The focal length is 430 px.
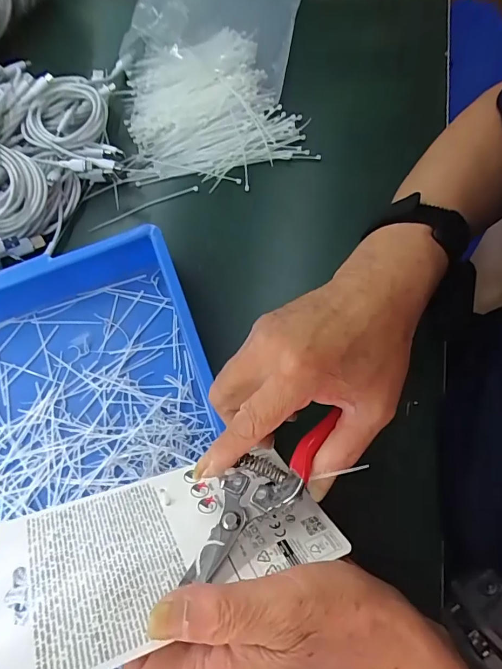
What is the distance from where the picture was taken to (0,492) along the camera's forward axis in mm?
344

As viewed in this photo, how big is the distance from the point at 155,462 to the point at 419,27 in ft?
1.94

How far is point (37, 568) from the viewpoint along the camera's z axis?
0.22m

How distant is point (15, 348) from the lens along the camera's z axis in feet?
1.28

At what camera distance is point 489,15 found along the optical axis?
714 millimetres

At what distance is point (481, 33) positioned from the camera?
74.5cm

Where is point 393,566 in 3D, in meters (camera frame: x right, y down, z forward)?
(0.112, 0.182, 0.334)

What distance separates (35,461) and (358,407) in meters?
0.27

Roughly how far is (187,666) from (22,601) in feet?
0.28

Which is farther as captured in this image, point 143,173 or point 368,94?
point 368,94

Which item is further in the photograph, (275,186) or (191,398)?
(275,186)

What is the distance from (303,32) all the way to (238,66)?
0.13 m

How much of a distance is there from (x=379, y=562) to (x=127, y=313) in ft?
0.98

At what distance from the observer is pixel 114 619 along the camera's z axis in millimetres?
201

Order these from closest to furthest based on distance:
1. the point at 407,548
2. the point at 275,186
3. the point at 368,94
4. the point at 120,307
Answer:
the point at 407,548, the point at 120,307, the point at 275,186, the point at 368,94

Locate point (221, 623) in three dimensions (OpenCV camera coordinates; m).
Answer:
(-0.013, 0.129, 0.189)

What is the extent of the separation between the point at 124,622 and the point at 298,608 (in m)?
0.08

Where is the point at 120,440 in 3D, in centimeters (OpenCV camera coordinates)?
(-10.9, 8.8, 35.6)

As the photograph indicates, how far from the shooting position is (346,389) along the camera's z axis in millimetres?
240

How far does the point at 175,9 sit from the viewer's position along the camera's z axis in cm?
50.3

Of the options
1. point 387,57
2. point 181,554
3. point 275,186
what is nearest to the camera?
point 181,554

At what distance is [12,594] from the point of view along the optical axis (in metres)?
0.21

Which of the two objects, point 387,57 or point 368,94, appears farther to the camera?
point 368,94
